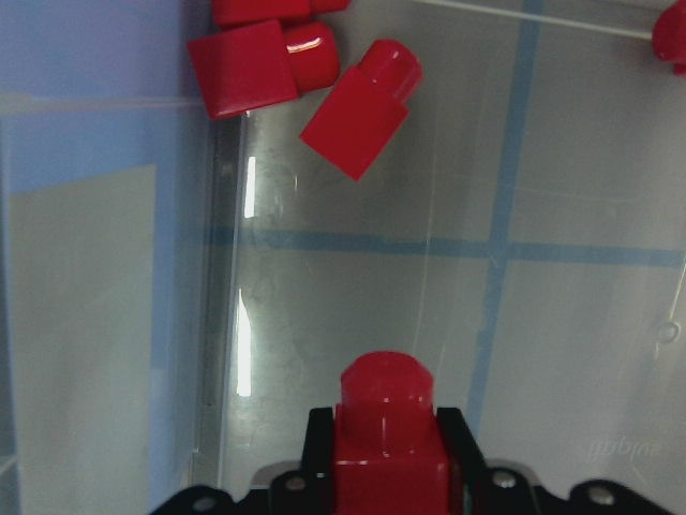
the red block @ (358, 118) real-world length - 2 inches
